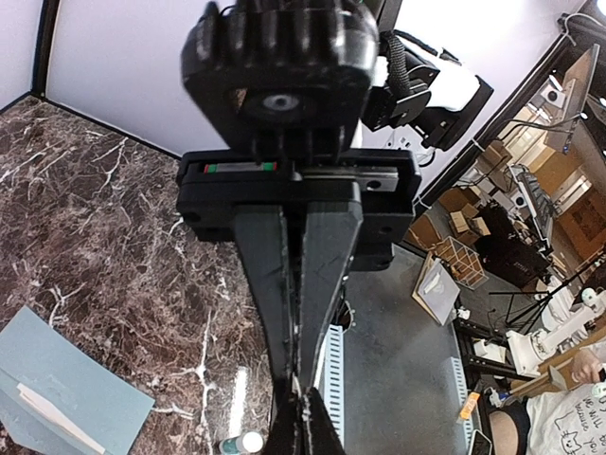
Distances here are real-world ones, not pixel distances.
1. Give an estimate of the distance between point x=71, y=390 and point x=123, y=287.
The distance is about 6.7 inches.
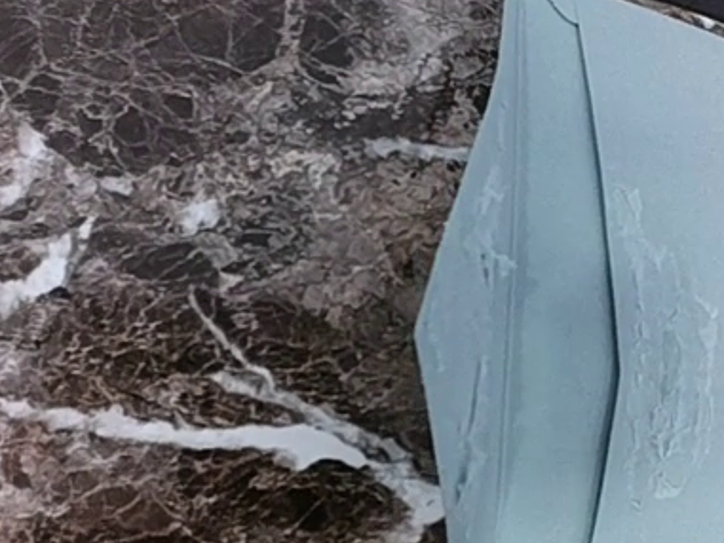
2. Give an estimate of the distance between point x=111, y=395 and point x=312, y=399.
The distance is about 1.7 inches.
